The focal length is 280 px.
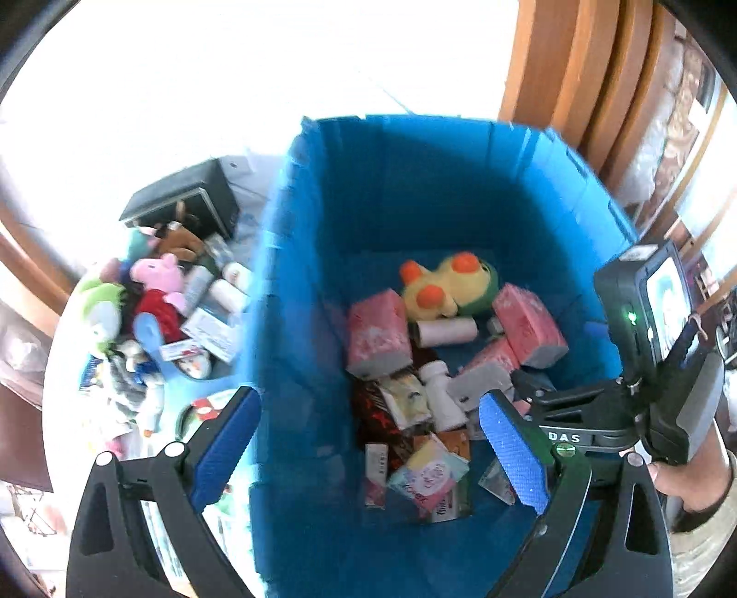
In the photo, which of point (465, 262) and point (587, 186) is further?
point (465, 262)

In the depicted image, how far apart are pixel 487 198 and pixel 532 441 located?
44.1 centimetres

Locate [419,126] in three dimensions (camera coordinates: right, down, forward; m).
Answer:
(0.071, -0.242, 0.316)

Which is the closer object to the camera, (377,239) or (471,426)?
(471,426)

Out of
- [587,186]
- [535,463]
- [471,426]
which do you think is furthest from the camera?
[471,426]

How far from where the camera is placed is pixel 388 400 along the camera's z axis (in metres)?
0.36

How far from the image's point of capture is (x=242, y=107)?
42.4cm

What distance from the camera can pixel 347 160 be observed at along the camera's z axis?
1.179ft

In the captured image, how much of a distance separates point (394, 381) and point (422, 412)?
0.187 ft

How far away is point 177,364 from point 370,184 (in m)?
0.42

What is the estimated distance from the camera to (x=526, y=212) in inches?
15.04

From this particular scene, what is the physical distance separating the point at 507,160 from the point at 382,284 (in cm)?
29.7

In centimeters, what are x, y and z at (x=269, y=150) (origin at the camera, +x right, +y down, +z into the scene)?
(-21.4, -35.1, 53.3)

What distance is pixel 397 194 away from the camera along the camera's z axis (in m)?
0.41

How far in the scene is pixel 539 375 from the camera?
0.34 metres

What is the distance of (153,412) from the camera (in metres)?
0.38

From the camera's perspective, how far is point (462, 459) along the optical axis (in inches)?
12.24
